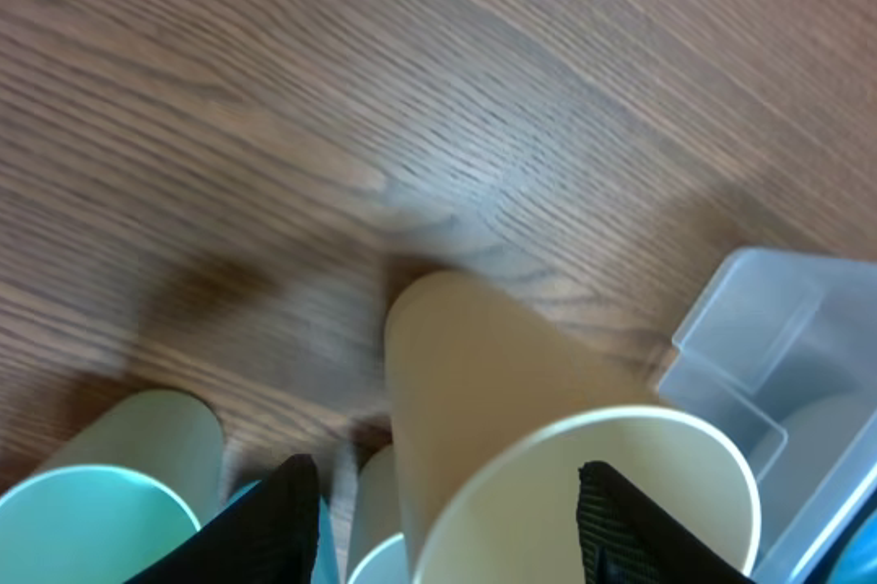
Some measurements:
Left/right offset of the container at column 820, row 340 with respect to the end effector? [millimeters]
=> Right 220 mm.
How far must the jaws travel forward to reach the level of the container at column 820, row 340? [millimeters]
=> 198 mm.
